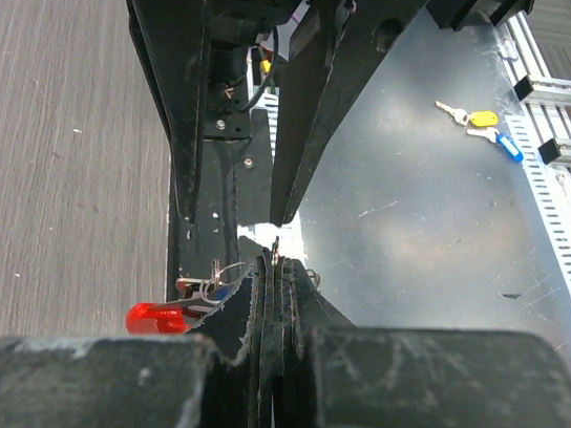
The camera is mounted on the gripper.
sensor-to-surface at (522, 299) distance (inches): 19
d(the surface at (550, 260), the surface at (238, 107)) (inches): 17
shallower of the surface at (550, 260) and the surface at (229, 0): surface at (229, 0)
